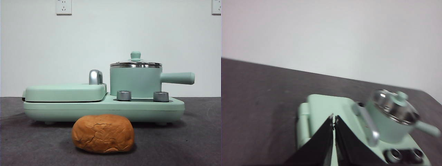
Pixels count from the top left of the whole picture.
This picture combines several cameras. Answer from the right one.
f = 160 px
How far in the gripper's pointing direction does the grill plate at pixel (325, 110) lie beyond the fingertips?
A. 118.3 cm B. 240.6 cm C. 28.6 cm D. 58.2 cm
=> C.
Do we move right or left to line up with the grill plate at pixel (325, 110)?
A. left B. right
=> A.
